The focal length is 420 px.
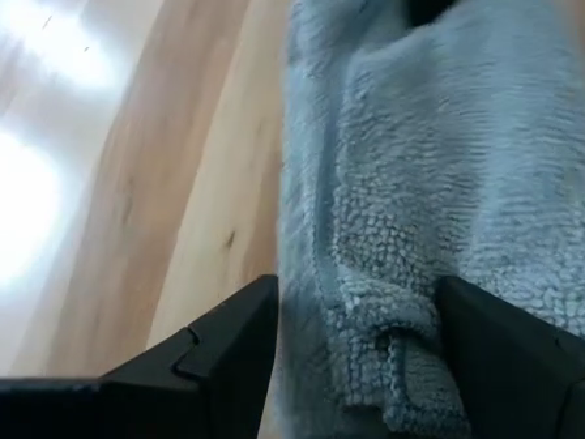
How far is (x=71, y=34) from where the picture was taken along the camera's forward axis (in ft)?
0.689

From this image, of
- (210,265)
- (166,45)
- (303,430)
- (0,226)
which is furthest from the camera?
(166,45)

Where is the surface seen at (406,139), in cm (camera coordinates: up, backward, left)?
(2.4, -12.2, -3.4)

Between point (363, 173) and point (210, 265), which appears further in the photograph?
point (210, 265)

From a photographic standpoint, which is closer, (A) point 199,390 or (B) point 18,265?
(A) point 199,390

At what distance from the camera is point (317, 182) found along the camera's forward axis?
0.118 metres

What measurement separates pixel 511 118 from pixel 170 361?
0.353 ft

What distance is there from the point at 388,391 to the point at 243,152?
0.097 metres

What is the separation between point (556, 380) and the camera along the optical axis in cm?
5.8

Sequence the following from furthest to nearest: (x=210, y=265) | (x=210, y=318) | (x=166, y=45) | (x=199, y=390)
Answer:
(x=166, y=45) → (x=210, y=265) → (x=210, y=318) → (x=199, y=390)

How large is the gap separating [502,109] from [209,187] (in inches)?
3.86

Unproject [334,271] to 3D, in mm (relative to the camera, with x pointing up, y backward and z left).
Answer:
(-13, -107, -11)

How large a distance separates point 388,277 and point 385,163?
1.32 inches

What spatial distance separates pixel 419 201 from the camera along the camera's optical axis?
114mm

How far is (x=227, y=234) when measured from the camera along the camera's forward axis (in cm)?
14.3

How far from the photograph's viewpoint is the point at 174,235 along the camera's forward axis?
147 mm

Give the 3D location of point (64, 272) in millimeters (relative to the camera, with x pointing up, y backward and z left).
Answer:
(-18, -151, 78)

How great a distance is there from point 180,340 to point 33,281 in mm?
108

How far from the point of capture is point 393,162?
0.119 metres

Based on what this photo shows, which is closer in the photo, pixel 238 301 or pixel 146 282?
pixel 238 301

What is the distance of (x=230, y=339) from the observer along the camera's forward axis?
0.229 ft

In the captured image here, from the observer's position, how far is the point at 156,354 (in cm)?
6.5

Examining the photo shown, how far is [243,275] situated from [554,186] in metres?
0.092
